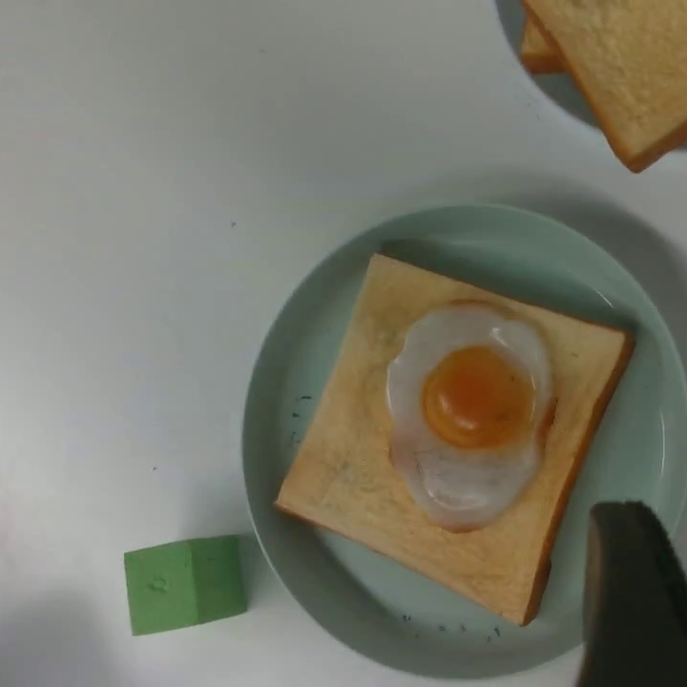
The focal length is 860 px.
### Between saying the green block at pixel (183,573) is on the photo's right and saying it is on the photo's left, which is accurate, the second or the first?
the second

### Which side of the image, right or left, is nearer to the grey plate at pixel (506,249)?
right

